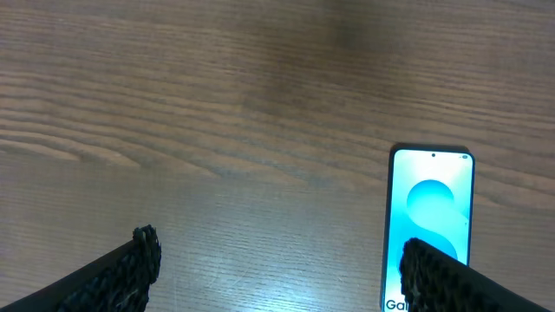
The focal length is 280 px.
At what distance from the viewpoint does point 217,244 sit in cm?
26.8

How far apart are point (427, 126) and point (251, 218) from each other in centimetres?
19.0

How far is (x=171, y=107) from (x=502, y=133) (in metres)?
0.318

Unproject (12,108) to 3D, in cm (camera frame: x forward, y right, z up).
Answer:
(27.5, -26.3, 4.7)

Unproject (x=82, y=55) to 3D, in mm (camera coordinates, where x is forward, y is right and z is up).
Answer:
(274, -194, 100)

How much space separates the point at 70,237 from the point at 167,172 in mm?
115

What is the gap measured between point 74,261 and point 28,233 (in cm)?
5.3

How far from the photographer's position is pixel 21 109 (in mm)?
274

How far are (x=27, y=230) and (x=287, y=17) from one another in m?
0.327

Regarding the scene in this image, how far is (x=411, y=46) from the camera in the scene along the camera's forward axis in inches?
10.56

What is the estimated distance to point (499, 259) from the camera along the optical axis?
0.263 m

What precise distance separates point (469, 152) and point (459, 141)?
0.014m

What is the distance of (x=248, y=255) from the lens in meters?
0.268

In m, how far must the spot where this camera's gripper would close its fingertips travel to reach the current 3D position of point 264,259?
0.184

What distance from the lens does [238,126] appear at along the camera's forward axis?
0.886 ft

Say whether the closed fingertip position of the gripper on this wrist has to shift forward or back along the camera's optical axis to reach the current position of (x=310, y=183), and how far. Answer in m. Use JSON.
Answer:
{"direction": "forward", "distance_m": 0.172}

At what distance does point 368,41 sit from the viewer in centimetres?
26.9

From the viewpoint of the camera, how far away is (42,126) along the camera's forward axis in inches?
10.77

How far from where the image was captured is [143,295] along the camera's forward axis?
9.4 cm

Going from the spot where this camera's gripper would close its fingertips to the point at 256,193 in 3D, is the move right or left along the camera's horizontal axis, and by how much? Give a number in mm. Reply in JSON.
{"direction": "left", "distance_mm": 21}

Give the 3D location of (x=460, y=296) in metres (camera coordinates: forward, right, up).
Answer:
(0.071, 0.046, -0.036)

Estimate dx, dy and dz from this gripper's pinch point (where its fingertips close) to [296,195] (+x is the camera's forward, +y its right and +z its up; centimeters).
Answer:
(17.2, 1.7, -0.3)
